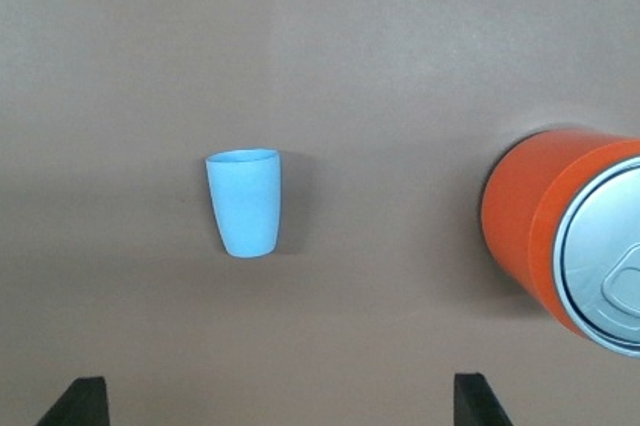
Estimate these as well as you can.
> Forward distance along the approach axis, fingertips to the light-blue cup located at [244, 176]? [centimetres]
about 43.0 cm
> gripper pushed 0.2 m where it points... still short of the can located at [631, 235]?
yes
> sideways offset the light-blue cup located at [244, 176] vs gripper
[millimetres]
left: 61 mm
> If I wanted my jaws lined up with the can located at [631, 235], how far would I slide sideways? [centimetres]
right: 25.1 cm
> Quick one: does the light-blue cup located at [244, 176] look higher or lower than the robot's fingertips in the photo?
higher
